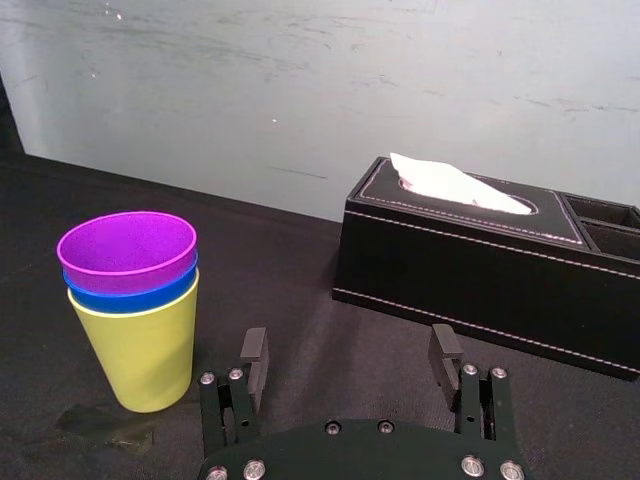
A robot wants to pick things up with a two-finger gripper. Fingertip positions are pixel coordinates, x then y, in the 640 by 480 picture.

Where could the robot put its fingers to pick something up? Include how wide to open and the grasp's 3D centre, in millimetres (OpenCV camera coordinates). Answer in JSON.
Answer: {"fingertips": [[44, 303], [217, 272]], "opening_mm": 85, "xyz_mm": [-100, 22, 210]}

